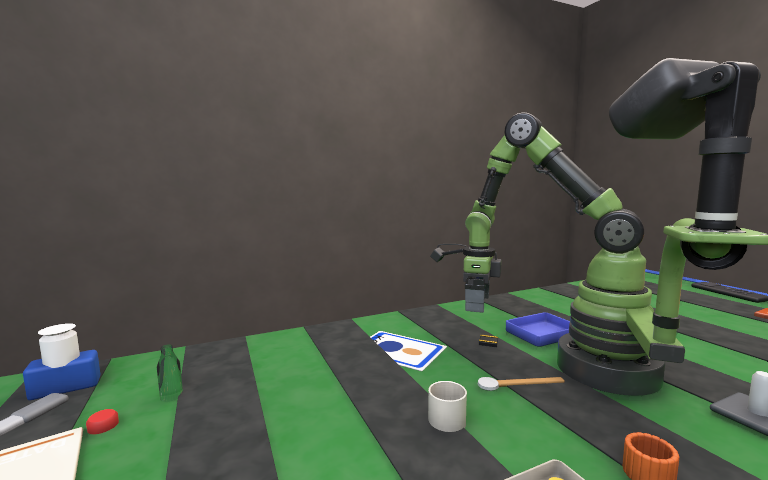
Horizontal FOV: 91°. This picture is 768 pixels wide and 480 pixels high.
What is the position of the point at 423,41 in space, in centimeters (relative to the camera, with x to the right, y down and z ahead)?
(25.7, -129.3, 248.2)

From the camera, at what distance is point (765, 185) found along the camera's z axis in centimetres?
209.3

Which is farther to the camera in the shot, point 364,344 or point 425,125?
point 425,125

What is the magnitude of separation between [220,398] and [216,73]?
188.6 cm

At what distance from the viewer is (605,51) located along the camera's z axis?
9.392 ft

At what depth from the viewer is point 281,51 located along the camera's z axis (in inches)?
84.15

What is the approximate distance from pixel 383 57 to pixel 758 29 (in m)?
2.064

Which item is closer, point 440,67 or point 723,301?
point 723,301

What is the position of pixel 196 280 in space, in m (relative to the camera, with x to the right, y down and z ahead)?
(-1.043, 0.225, 2.118)

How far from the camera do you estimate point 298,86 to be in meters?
2.200

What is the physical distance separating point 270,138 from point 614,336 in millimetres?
1986

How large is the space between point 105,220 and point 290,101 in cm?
114.3

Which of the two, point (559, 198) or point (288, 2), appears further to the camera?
point (559, 198)

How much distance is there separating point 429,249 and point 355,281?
58.9 centimetres

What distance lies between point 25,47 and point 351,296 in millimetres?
2027

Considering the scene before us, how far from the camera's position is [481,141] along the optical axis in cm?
277.5

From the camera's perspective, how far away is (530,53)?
9.346 ft

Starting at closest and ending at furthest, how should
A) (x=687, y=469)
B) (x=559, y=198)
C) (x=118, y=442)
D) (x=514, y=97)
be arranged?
(x=687, y=469) < (x=118, y=442) < (x=514, y=97) < (x=559, y=198)

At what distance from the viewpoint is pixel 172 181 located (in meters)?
2.005

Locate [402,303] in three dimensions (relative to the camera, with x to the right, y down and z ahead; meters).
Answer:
(0.131, 0.448, 2.687)

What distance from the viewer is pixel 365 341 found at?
88.8 cm

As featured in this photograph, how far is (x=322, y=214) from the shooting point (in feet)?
7.750

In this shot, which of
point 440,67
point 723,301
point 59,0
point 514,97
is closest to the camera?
point 723,301
